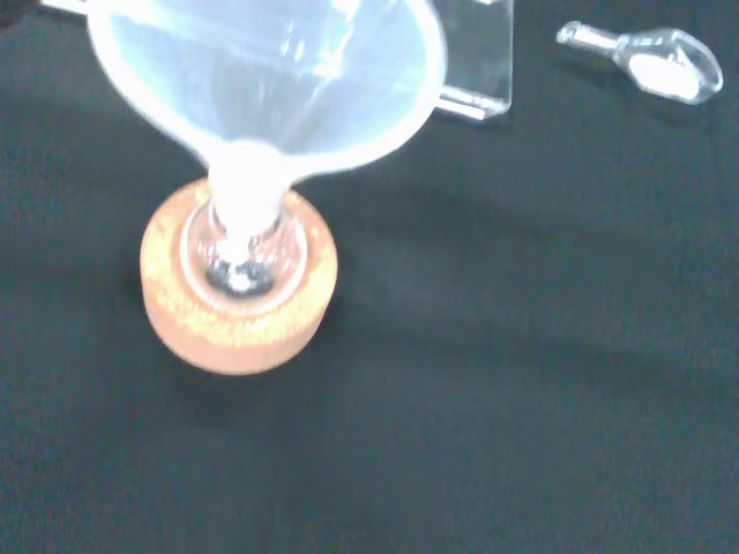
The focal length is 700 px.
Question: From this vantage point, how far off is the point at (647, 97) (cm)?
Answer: 43.3

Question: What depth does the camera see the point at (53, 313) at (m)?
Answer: 0.287

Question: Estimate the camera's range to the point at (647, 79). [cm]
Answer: 43.5

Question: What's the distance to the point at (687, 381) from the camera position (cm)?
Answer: 34.8

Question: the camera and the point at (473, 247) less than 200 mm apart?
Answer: No.

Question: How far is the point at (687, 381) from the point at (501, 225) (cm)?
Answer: 11.8

